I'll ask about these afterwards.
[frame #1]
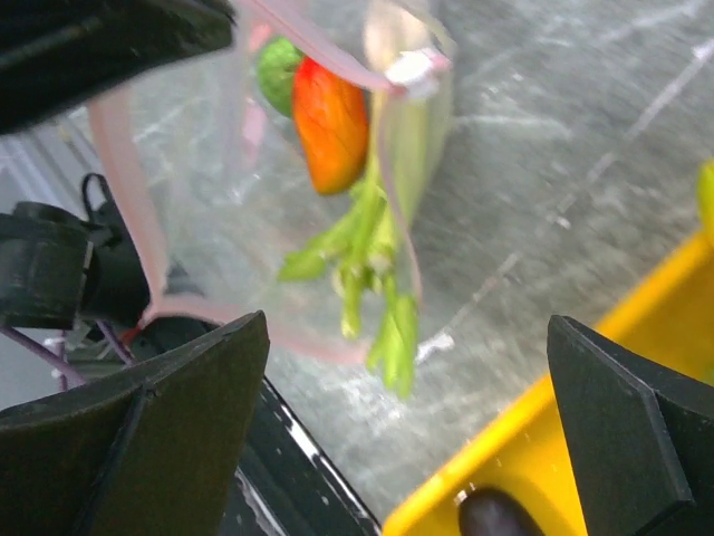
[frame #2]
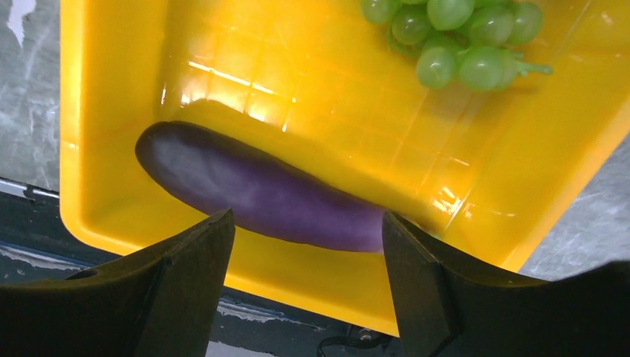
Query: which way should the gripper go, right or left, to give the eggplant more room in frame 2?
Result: Right
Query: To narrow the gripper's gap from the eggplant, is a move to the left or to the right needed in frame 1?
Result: Right
